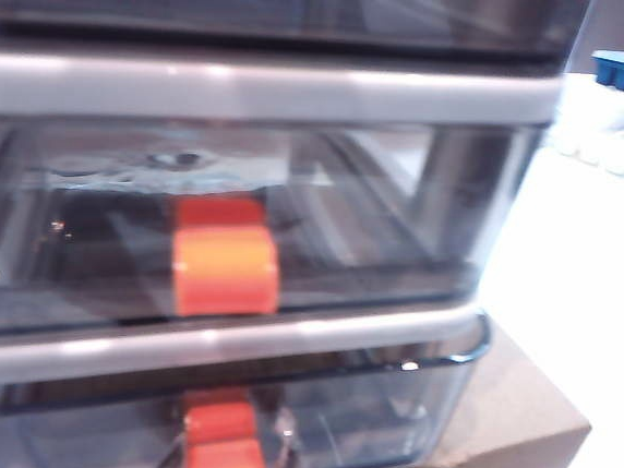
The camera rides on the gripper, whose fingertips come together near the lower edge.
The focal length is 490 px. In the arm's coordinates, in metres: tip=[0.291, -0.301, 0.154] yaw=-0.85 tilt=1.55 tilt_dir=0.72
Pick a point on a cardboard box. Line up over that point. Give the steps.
Cardboard box: at (513, 436)
Going straight down, the gripper lands at: (235, 461)
Gap right in the image ~ 0.086 m
Gap up in the image ~ 0.048 m
Image right, in the arm's axes = (cos(yaw), sin(yaw)) = (cos(-0.85), sin(-0.85)) = (0.660, -0.751)
Image up, in the arm's axes = (-sin(yaw), cos(yaw)) = (0.751, 0.660)
Move = gap right * image right + gap up * image up = 0.086 * (0.660, -0.751) + 0.048 * (0.751, 0.660) = (0.093, -0.033) m
Target = tip + move = (0.291, -0.301) + (0.093, -0.033) = (0.384, -0.334) m
Distance to move = sqrt(0.093**2 + (-0.033)**2) = 0.099 m
Lined up before moving (within 0.02 m)? 0.099 >= 0.02, so no
